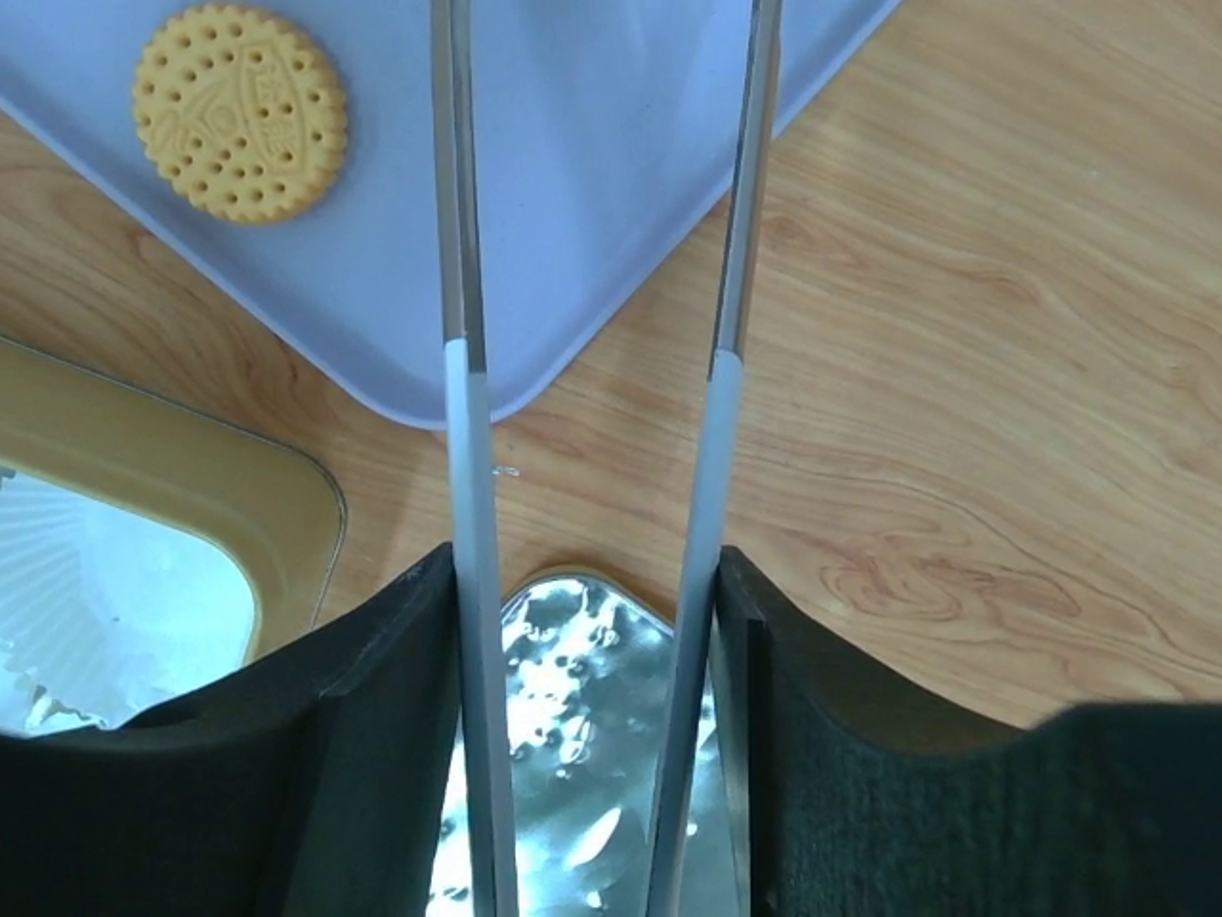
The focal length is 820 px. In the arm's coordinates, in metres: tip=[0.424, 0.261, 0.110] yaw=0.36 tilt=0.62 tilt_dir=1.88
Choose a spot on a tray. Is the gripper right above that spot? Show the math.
Tray: at (610, 75)
Going straight down, the gripper lands at: (591, 450)
Gap right in the image ≈ 0.005 m
Gap up in the image ≈ 0.096 m
Image right, in the arm's axes = (cos(yaw), sin(yaw)) = (cos(0.36), sin(0.36)) = (0.936, 0.352)
Image up, in the arm's axes = (-sin(yaw), cos(yaw)) = (-0.352, 0.936)
Move = gap right * image right + gap up * image up = 0.005 * (0.936, 0.352) + 0.096 * (-0.352, 0.936) = (-0.029, 0.092) m
Target = tip + move = (0.424, 0.261) + (-0.029, 0.092) = (0.395, 0.353) m
Distance to move = sqrt((-0.029)^2 + 0.092^2) = 0.096 m
Lined up (within 0.02 m)? 0.096 >= 0.02, so no
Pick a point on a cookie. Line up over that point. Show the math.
Cookie: at (239, 94)
Going straight down, the gripper lands at: (591, 450)
Gap right in the image ≈ -0.081 m
Gap up in the image ≈ 0.089 m
Image right, in the arm's axes = (cos(yaw), sin(yaw)) = (cos(0.36), sin(0.36)) = (0.936, 0.352)
Image up, in the arm's axes = (-sin(yaw), cos(yaw)) = (-0.352, 0.936)
Move = gap right * image right + gap up * image up = -0.081 * (0.936, 0.352) + 0.089 * (-0.352, 0.936) = (-0.107, 0.055) m
Target = tip + move = (0.424, 0.261) + (-0.107, 0.055) = (0.317, 0.316) m
Distance to move = sqrt((-0.107)^2 + 0.055^2) = 0.120 m
Lined up before moving (within 0.02 m)? 0.120 >= 0.02, so no
